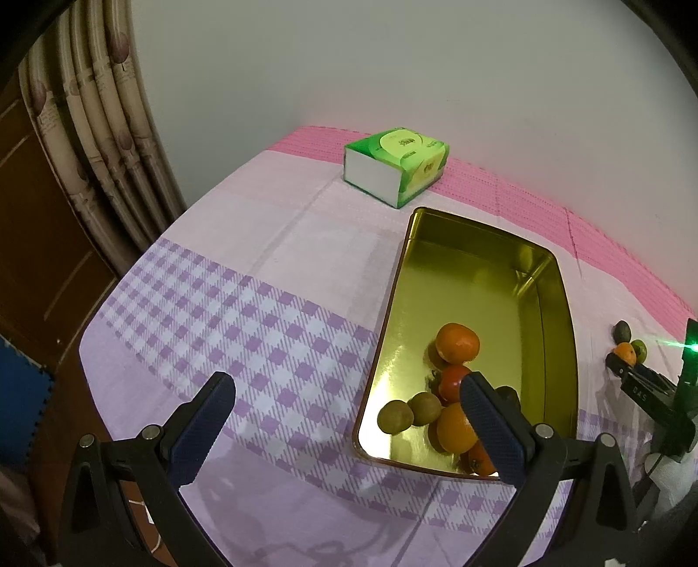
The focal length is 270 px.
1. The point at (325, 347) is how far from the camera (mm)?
226mm
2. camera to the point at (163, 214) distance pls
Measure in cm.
90.3cm
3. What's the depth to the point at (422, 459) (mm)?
174mm
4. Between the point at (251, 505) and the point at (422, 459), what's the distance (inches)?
5.4in
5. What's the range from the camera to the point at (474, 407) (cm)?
8.9cm
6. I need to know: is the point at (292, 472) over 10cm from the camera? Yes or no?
Yes
